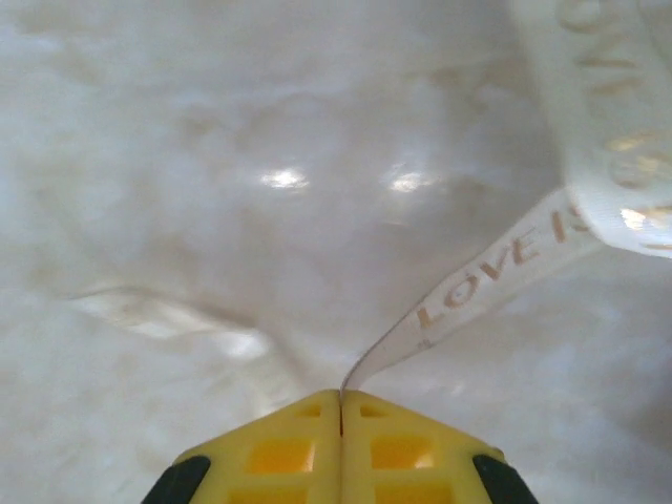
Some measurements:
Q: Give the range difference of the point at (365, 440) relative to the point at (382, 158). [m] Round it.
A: My estimate is -0.08 meters.
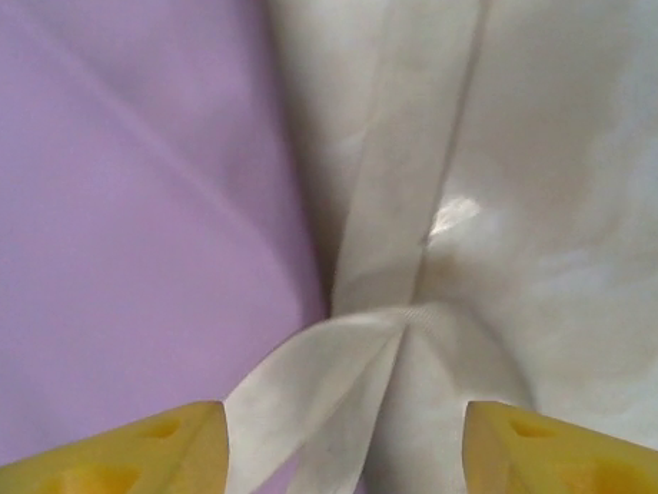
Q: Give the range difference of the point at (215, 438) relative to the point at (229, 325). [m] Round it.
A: My estimate is -0.10 meters.
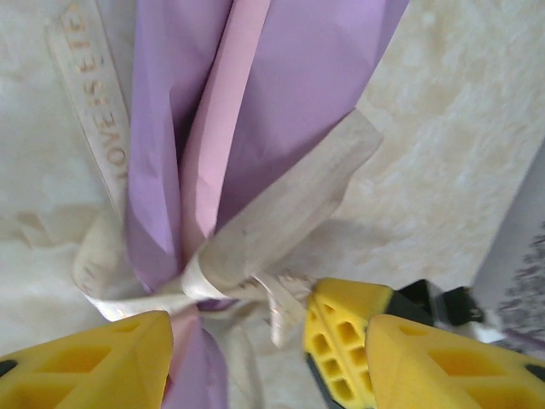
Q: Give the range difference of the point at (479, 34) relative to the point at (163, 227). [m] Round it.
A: My estimate is 0.15 meters.
